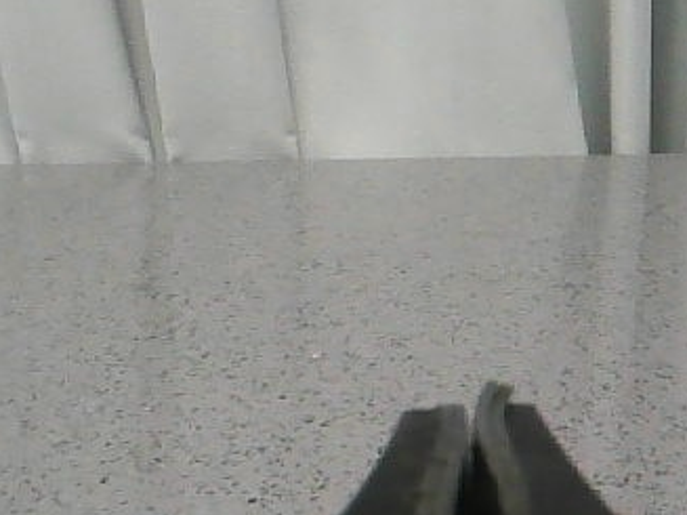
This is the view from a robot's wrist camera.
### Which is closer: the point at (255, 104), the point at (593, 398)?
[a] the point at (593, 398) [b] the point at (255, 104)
[a]

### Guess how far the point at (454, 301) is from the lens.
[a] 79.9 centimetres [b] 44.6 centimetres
[b]

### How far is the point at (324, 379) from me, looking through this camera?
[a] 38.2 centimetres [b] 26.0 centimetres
[a]

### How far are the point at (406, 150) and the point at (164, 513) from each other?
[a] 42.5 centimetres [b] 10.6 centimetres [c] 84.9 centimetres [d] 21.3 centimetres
[a]

